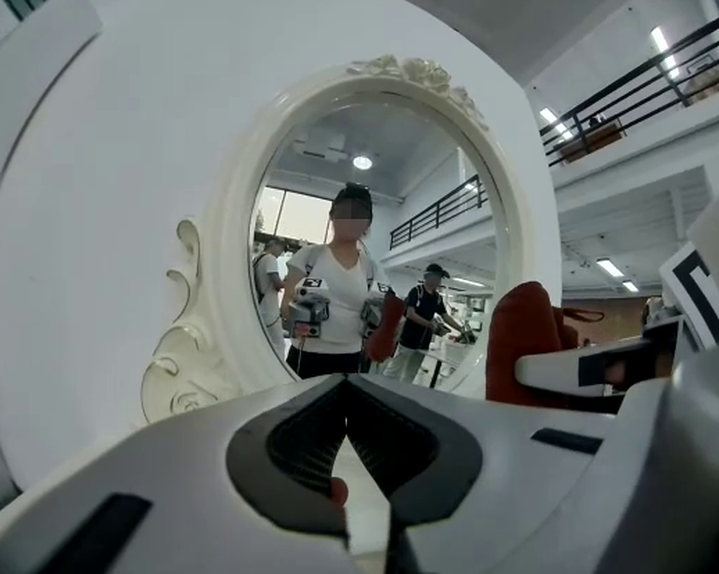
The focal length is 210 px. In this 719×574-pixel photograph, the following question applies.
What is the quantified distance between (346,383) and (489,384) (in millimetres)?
132

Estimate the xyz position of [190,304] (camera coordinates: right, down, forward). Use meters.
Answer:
(-0.195, 0.023, 0.201)

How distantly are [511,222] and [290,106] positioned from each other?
1.422 feet

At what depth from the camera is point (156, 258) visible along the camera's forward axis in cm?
18.4

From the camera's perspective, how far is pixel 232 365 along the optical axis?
0.208 m

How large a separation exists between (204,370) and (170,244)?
0.157 metres

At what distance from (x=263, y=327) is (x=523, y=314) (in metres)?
0.274

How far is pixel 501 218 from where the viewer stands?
36.9cm

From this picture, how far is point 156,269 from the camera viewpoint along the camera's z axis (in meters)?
0.185

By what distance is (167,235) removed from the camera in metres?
0.189

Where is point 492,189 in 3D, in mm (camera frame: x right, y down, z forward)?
(277, -196, 372)

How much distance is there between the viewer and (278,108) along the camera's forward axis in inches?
8.76

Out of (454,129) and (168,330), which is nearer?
(168,330)

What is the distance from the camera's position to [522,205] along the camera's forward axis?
1.122 ft

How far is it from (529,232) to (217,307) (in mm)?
527

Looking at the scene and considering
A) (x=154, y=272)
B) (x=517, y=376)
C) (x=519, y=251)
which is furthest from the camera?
(x=519, y=251)

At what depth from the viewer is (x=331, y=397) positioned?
0.303 feet

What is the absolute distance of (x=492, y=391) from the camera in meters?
0.151

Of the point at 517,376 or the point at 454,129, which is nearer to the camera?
the point at 517,376

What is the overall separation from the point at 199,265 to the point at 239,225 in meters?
0.067

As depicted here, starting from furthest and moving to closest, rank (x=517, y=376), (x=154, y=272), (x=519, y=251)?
(x=519, y=251) > (x=154, y=272) > (x=517, y=376)

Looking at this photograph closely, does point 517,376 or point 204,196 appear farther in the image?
point 204,196

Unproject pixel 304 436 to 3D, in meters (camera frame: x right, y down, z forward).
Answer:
(-0.021, 0.060, 0.072)
